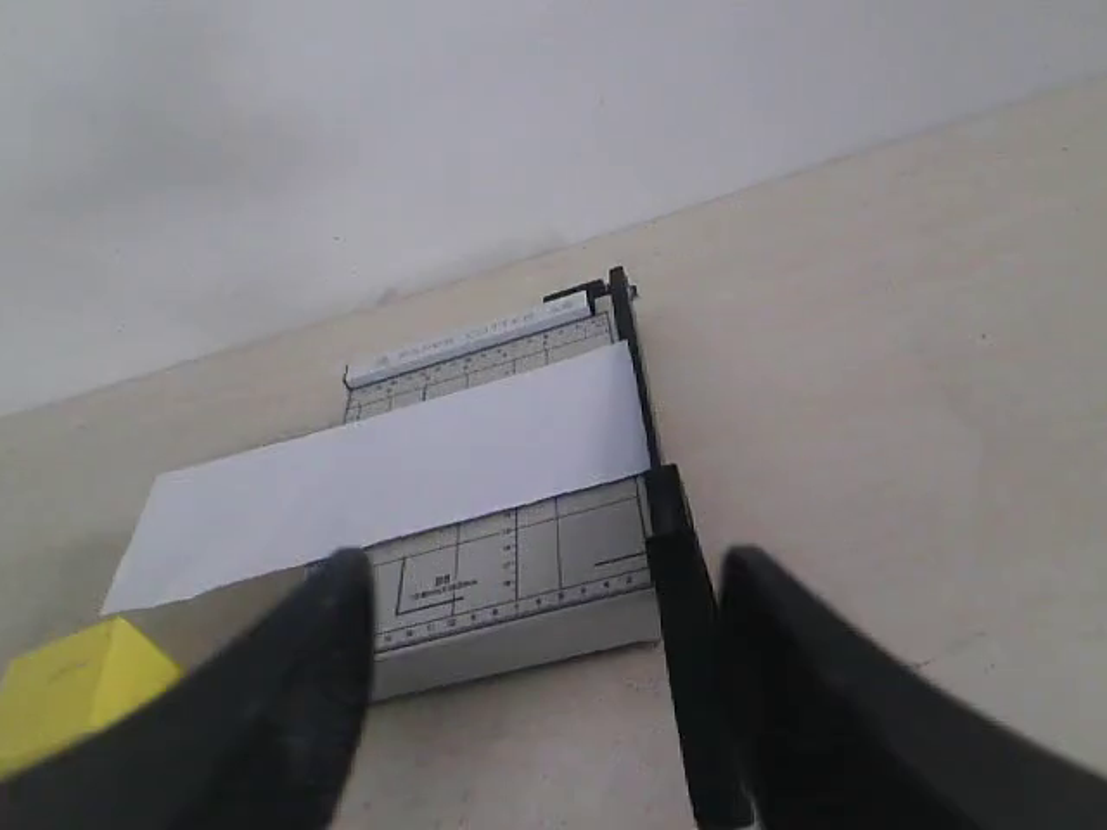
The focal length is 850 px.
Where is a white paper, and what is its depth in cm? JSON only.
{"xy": [521, 440], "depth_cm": 44.3}
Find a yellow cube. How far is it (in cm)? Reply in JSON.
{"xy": [71, 687], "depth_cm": 37.7}
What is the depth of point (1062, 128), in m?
0.563
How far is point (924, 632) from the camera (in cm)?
34.1
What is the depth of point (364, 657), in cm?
11.0
